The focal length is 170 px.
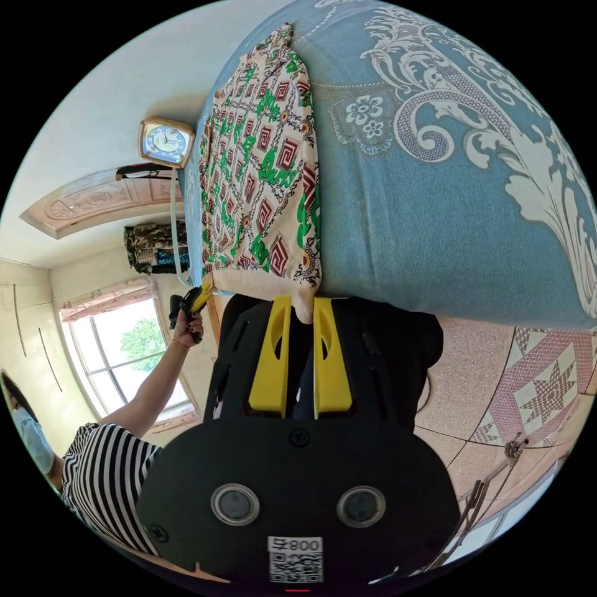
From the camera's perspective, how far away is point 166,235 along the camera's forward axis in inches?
75.03

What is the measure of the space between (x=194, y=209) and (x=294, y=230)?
0.911 metres

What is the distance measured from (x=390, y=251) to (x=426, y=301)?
0.172ft

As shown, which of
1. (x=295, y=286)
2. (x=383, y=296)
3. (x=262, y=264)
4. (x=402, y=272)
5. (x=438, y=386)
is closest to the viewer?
(x=402, y=272)

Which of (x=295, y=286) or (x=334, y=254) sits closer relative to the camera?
(x=334, y=254)

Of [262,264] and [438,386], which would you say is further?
[438,386]

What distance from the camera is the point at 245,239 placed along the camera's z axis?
0.296m

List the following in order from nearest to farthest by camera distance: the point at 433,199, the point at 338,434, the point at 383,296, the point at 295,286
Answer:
the point at 338,434, the point at 433,199, the point at 383,296, the point at 295,286

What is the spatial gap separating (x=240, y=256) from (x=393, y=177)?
273mm

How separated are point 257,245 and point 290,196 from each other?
0.309 ft

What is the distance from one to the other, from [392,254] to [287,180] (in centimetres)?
16.5

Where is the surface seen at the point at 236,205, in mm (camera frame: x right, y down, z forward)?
(-140, -213, 331)

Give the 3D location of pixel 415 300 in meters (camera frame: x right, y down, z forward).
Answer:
(0.098, -0.002, 0.128)

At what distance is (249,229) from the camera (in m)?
0.281

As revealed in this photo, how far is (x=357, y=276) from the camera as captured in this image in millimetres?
154

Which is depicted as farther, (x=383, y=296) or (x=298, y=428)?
(x=383, y=296)

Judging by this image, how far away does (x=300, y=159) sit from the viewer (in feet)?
0.547

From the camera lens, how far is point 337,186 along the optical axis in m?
0.142

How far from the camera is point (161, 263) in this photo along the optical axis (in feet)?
7.590

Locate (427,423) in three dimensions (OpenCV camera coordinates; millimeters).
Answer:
(662, 627, 624)

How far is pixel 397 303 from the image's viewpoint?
0.146 meters

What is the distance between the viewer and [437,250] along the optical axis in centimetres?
9.6

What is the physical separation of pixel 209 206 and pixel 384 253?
1.975ft
